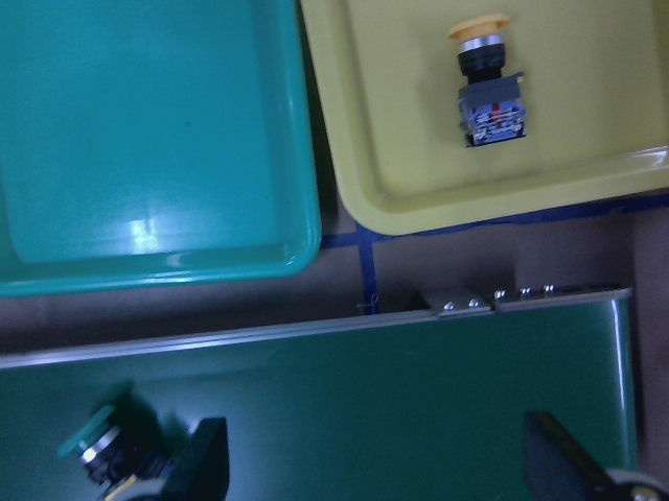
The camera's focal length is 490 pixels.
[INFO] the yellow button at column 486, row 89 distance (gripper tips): 22.4cm.
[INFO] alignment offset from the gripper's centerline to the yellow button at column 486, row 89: Right: 8.0cm; up: 14.1cm.
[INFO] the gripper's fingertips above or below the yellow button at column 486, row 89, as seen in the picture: Below.
